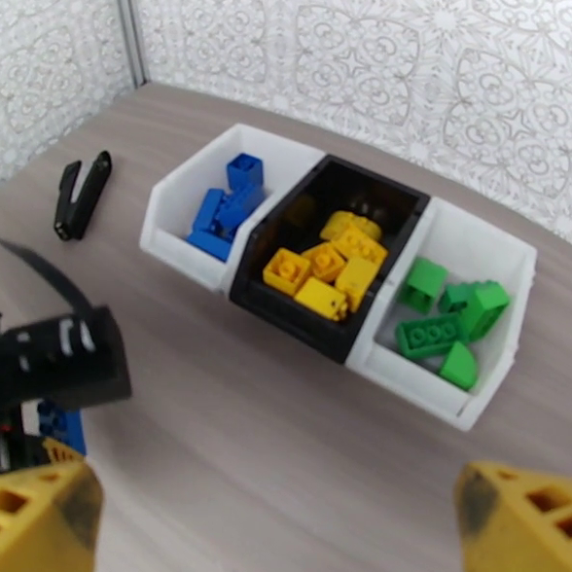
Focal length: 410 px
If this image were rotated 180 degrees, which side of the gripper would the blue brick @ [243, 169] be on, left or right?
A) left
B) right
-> B) right
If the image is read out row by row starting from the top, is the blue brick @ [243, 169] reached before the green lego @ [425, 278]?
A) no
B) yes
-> B) yes
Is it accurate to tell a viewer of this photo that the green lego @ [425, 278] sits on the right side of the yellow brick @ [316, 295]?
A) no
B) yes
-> B) yes
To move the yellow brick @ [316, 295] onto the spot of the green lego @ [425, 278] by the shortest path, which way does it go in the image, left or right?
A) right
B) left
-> A) right
